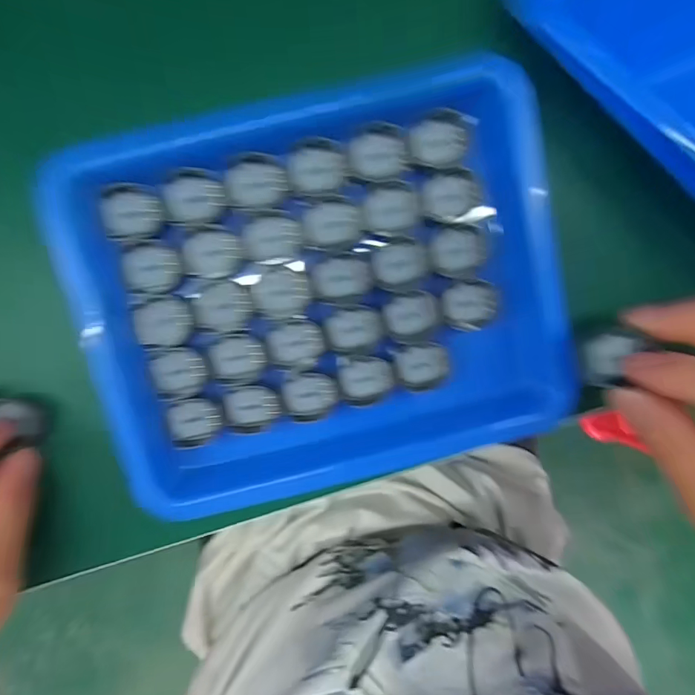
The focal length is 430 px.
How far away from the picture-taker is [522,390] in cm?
22.1

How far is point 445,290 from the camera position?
219mm

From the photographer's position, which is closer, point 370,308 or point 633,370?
point 633,370

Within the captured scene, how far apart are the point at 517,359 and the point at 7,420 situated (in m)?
0.251

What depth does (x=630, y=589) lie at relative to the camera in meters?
1.054

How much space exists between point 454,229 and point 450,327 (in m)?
0.048

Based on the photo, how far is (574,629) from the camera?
27.3 centimetres

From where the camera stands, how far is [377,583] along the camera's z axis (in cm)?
25.7

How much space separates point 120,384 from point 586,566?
4.279ft

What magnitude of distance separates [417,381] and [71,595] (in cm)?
109.0

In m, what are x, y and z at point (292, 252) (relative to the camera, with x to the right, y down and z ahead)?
(-0.027, -0.046, 0.212)

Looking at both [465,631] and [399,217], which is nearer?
[399,217]

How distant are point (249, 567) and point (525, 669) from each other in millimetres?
202

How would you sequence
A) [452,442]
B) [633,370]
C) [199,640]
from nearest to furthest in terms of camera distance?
[633,370] < [452,442] < [199,640]

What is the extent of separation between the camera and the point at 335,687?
20.2 cm

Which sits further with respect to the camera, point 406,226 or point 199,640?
point 199,640

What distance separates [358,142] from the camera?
204mm

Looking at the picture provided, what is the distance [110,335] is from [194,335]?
37 mm

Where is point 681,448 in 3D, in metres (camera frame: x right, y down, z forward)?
(0.135, 0.041, 0.176)

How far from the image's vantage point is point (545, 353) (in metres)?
0.212

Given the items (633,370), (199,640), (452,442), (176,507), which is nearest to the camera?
(633,370)

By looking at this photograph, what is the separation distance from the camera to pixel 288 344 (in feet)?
0.712

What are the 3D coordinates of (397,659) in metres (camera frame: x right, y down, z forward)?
(0.025, 0.159, 0.221)
